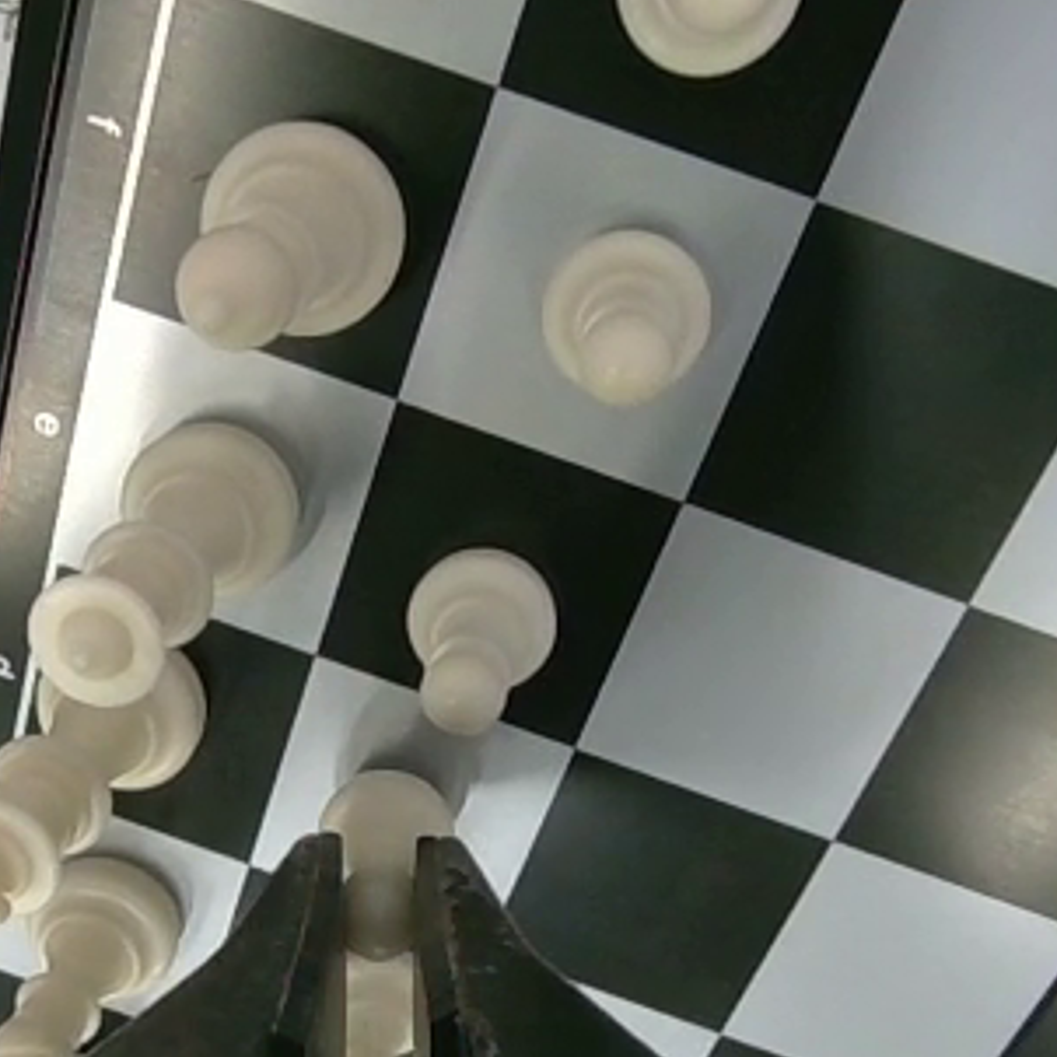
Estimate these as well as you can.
[INFO] the white pawn at [481, 614] physical width: 0.016 m
[INFO] distance from camera to the white pawn at [481, 614]: 0.144 m
[INFO] the chessboard depth value: 0.148 m
